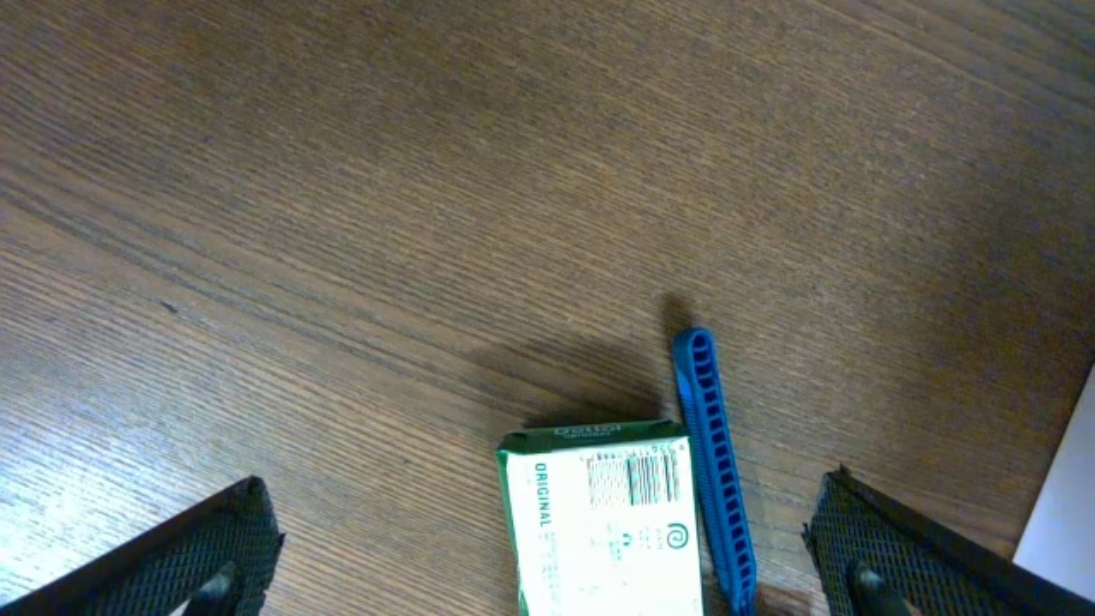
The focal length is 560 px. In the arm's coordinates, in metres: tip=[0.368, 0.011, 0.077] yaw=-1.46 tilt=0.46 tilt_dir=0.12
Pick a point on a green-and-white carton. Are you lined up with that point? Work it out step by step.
Green-and-white carton: pixel (599, 498)
Where the gripper would land: (546, 417)
Offset right in the picture ≈ 0.015 m
Offset up in the picture ≈ -0.019 m
Picture right, in the arm's axes = (cos(yaw), sin(yaw)) = (cos(-1.46), sin(-1.46)) = (0.111, -0.994)
Picture up, in the arm's axes = (-sin(yaw), cos(yaw)) = (0.994, 0.111)
Move = offset right × picture right + offset up × picture up = 0.015 × (0.111, -0.994) + (-0.019) × (0.994, 0.111) = (-0.017, -0.017) m
Target = tip + move = (0.368, 0.011) + (-0.017, -0.017) = (0.351, -0.006) m
Length of the move = √((-0.017)² + (-0.017)²) = 0.024 m
Lined up (within 0.02 m)? 0.024 ≥ 0.02, so no
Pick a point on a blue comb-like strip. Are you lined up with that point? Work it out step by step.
Blue comb-like strip: pixel (693, 343)
Where the gripper would land: (546, 417)
Offset right in the picture ≈ 0.046 m
Offset up in the picture ≈ 0.024 m
Picture right, in the arm's axes = (cos(yaw), sin(yaw)) = (cos(-1.46), sin(-1.46)) = (0.111, -0.994)
Picture up, in the arm's axes = (-sin(yaw), cos(yaw)) = (0.994, 0.111)
Move = offset right × picture right + offset up × picture up = 0.046 × (0.111, -0.994) + 0.024 × (0.994, 0.111) = (0.029, -0.043) m
Target = tip + move = (0.368, 0.011) + (0.029, -0.043) = (0.397, -0.032) m
Length of the move = √(0.029² + (-0.043)²) = 0.052 m
Lined up (within 0.02 m)? 0.052 ≥ 0.02, so no
